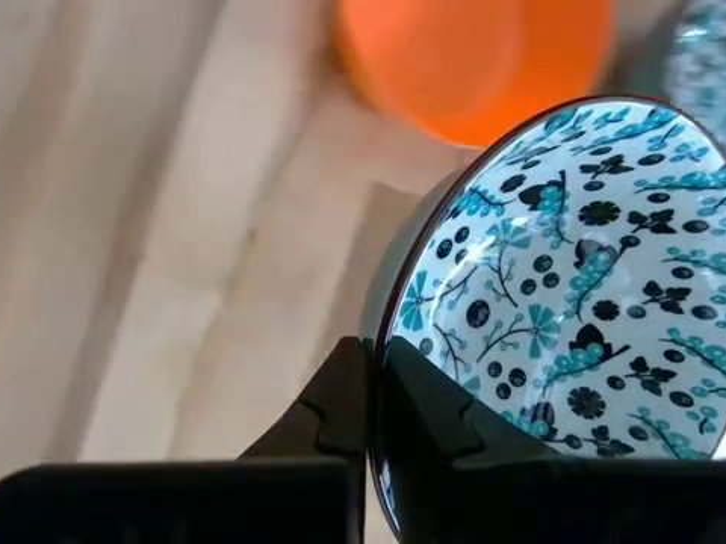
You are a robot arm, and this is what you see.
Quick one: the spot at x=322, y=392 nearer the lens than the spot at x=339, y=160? Yes.
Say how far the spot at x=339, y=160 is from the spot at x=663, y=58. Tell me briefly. About 20.0 cm apart.
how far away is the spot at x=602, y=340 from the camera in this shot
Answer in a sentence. Its depth is about 15.9 cm.
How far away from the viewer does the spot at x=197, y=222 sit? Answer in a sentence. That's 21.1 cm.
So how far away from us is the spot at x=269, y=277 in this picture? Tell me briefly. Estimated at 22.7 cm.
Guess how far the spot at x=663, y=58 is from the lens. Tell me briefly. Around 28.6 cm.
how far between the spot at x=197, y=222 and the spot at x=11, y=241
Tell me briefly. About 7.3 cm.
